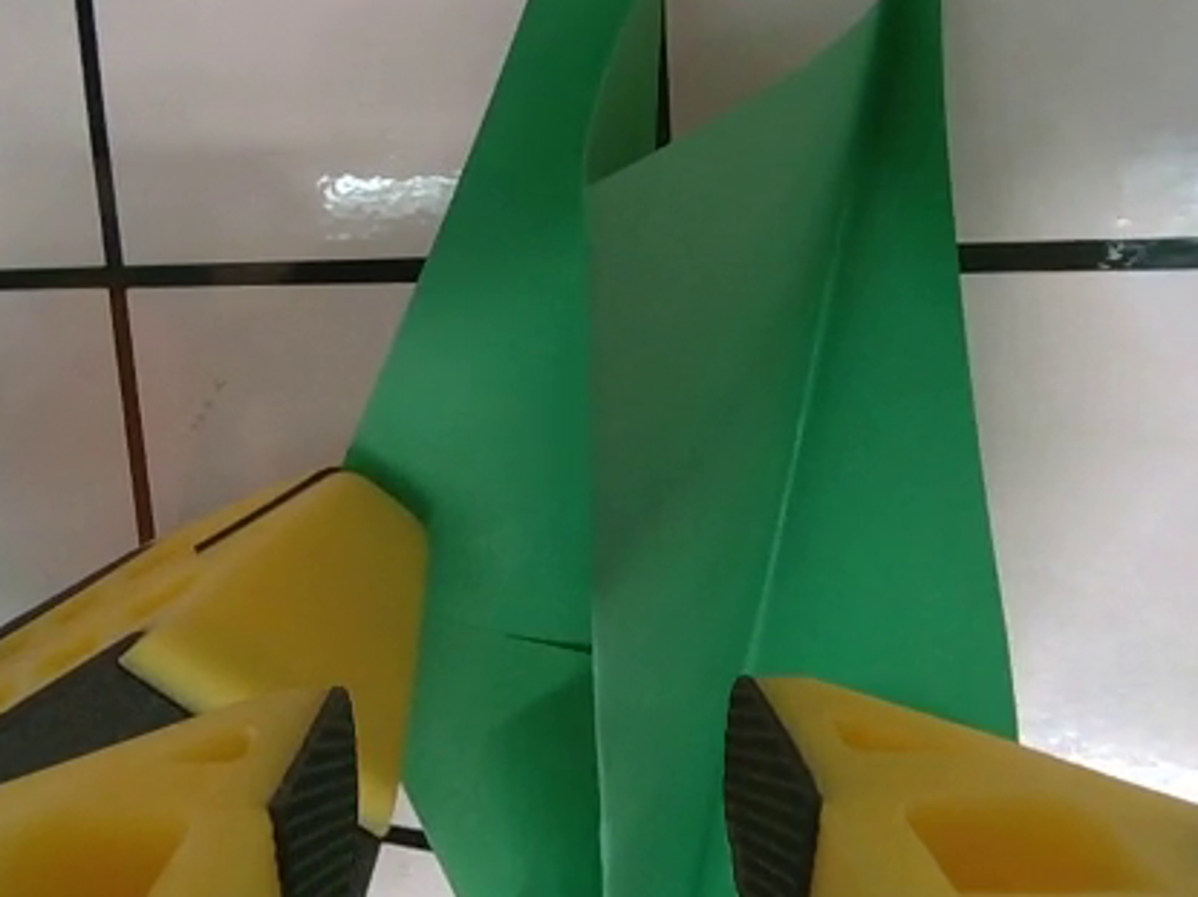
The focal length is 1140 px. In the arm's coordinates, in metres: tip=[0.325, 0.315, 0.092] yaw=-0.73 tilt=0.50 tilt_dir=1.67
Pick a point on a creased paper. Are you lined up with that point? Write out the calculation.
Creased paper: pixel (749, 367)
Where the gripper would land: (701, 540)
Gap right in the picture ≈ 0.006 m
Gap up in the picture ≈ 0.023 m
Picture right, in the arm's axes = (cos(yaw), sin(yaw)) = (cos(-0.73), sin(-0.73)) = (0.745, -0.667)
Picture up, in the arm's axes = (-sin(yaw), cos(yaw)) = (0.667, 0.745)
Move = gap right × picture right + gap up × picture up = 0.006 × (0.745, -0.667) + 0.023 × (0.667, 0.745) = (0.020, 0.013) m
Goal = tip + move = (0.325, 0.315) + (0.020, 0.013) = (0.345, 0.328) m
Distance to move = √(0.020² + 0.013²) = 0.024 m
Lined up (within 0.02 m)? 0.024 ≥ 0.02, so no
